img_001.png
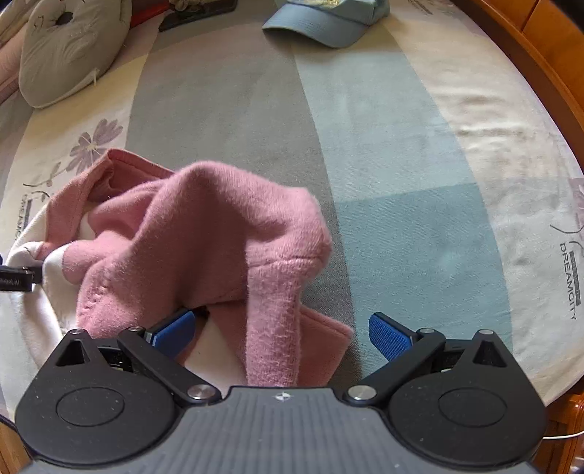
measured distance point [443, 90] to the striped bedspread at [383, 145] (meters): 0.16
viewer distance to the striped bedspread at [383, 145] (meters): 0.26
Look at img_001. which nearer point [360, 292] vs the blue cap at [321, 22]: point [360, 292]
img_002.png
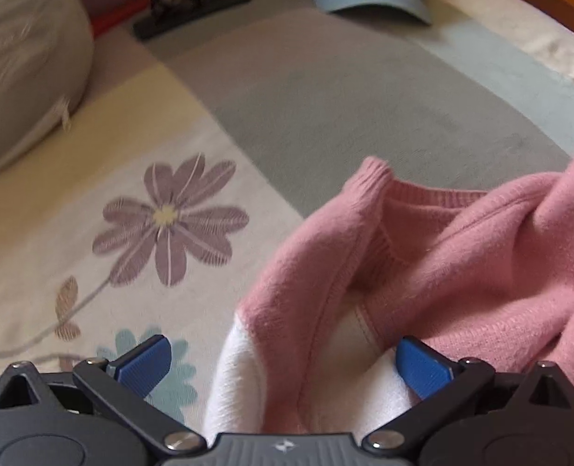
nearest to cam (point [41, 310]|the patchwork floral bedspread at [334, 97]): point [41, 310]
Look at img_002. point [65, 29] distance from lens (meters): 0.26
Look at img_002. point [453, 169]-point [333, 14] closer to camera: point [453, 169]
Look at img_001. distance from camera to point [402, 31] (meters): 0.32
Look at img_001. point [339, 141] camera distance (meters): 0.27
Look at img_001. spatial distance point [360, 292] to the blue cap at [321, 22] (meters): 0.38
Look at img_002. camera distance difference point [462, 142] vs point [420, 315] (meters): 0.09
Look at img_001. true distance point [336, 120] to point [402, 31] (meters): 0.28
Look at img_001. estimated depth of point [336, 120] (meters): 0.27
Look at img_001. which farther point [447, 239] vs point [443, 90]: point [443, 90]
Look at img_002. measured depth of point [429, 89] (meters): 0.27
